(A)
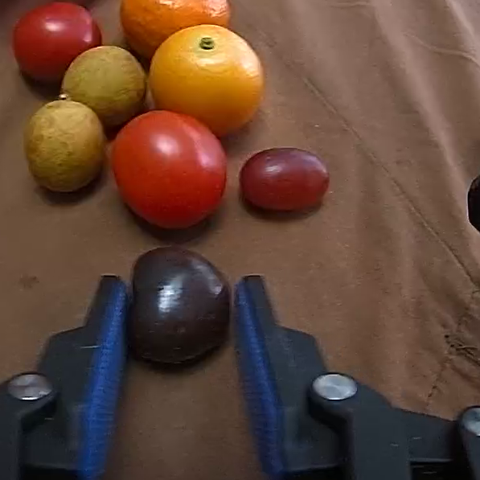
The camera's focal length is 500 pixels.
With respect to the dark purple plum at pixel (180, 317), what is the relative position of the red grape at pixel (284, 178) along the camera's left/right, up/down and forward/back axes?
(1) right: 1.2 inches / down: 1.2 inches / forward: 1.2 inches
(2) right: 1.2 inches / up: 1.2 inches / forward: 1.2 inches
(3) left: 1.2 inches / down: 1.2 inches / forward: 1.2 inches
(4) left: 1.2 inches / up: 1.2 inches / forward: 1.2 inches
2
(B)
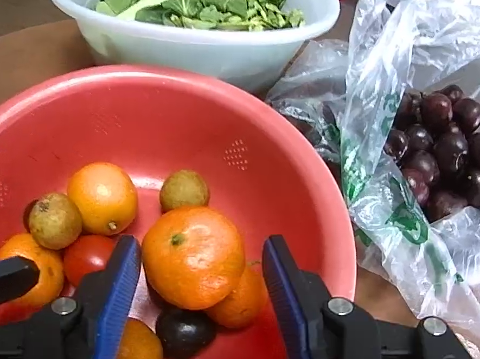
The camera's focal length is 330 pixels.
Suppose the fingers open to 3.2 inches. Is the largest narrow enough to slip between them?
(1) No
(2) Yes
2
